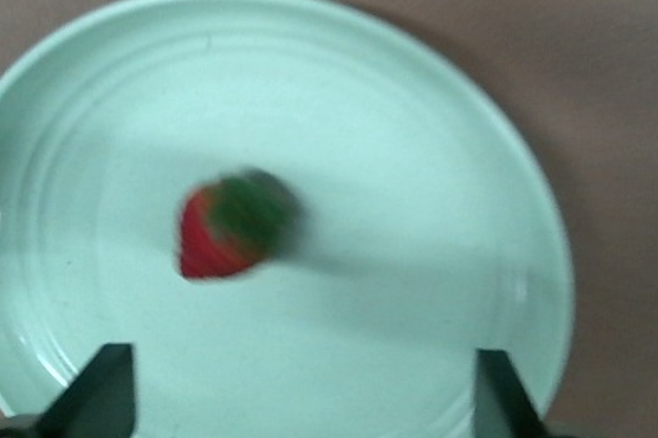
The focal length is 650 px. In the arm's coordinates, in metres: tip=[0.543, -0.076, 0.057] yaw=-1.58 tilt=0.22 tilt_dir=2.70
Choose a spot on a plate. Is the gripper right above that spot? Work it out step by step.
Plate: at (39, 121)
Going straight down, the gripper lands at: (331, 279)
Gap right in the image ≈ -0.091 m
Gap up in the image ≈ 0.057 m
Image right, in the arm's axes = (cos(yaw), sin(yaw)) = (cos(-1.58), sin(-1.58)) = (-0.009, -1.000)
Image up, in the arm's axes = (-sin(yaw), cos(yaw)) = (1.000, -0.009)
Move = gap right * image right + gap up * image up = -0.091 * (-0.009, -1.000) + 0.057 * (1.000, -0.009) = (0.058, 0.090) m
Target = tip + move = (0.543, -0.076) + (0.058, 0.090) = (0.601, 0.014) m
Length of the move = sqrt(0.058^2 + 0.090^2) = 0.107 m
Lined up (within 0.02 m)? 0.107 >= 0.02, so no
